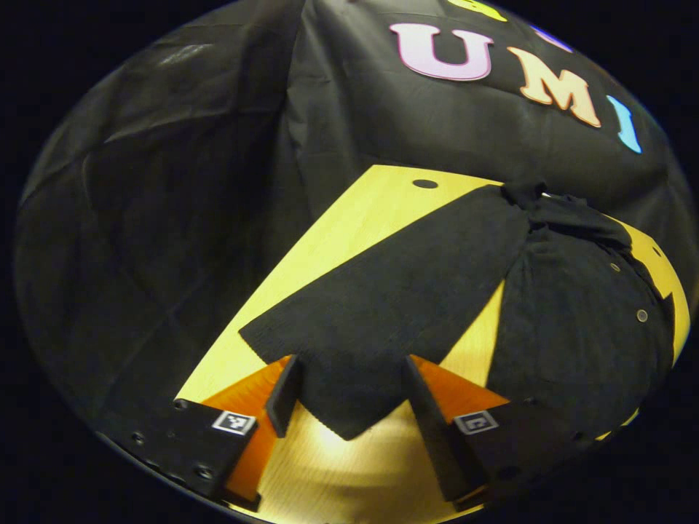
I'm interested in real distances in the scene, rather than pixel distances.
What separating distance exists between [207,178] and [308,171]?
0.418m

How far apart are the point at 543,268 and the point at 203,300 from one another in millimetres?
587

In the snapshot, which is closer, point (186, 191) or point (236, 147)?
point (186, 191)

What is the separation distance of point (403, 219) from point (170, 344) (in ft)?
1.662

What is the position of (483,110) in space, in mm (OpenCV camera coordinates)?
(367, -479, 421)

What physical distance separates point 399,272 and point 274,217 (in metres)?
0.563

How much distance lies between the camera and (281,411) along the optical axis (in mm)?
84

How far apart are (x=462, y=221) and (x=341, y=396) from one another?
24.9 centimetres

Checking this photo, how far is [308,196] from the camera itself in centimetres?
79.9

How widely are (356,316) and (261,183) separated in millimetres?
551

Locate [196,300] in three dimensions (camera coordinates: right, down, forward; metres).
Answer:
(-0.330, 0.092, 0.410)

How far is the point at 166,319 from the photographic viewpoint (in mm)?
329

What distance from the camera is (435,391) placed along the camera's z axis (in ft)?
0.277

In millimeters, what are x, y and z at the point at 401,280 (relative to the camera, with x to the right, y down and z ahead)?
(43, 18, 188)

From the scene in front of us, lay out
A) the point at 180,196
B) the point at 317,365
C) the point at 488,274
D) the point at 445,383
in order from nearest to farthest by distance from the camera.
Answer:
the point at 445,383 < the point at 317,365 < the point at 488,274 < the point at 180,196

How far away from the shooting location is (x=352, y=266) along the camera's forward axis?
0.208 metres

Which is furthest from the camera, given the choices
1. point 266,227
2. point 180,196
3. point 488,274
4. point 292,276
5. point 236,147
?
point 266,227

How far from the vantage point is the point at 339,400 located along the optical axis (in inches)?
4.44

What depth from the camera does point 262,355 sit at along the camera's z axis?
5.53 inches

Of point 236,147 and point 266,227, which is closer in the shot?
point 236,147

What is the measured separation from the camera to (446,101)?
44.8cm

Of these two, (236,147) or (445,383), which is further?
(236,147)

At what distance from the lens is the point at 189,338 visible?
1.280 feet
